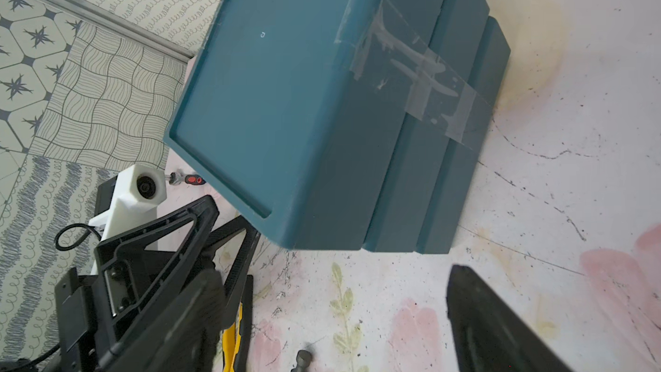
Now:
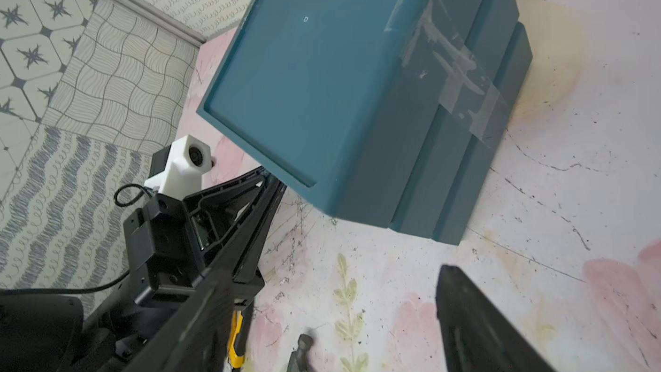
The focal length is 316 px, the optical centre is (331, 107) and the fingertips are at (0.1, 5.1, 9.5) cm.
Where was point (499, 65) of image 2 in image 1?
[472, 63]
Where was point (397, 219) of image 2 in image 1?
[371, 237]
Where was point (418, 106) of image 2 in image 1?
[380, 118]
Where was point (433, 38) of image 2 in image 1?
[389, 45]
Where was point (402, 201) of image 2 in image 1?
[375, 216]
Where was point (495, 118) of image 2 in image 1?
[475, 115]
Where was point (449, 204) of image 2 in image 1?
[434, 208]
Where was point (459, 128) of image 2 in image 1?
[433, 133]
